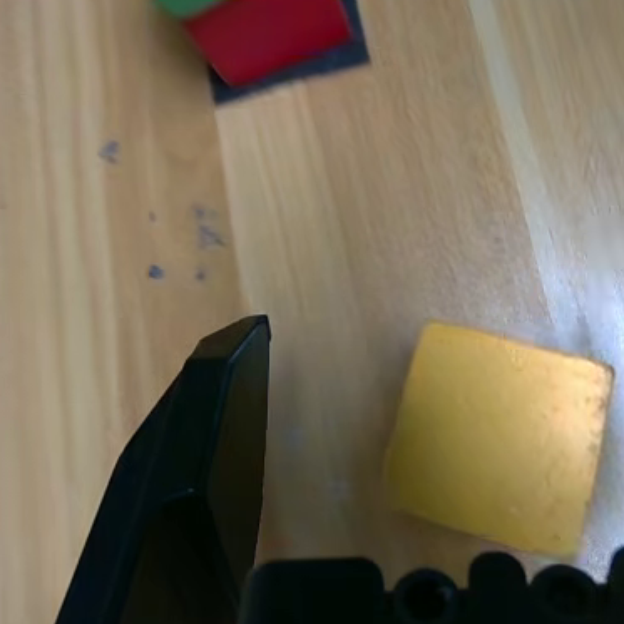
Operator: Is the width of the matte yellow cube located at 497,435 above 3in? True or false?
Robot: False.
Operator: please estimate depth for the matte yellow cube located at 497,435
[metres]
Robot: 0.131m.
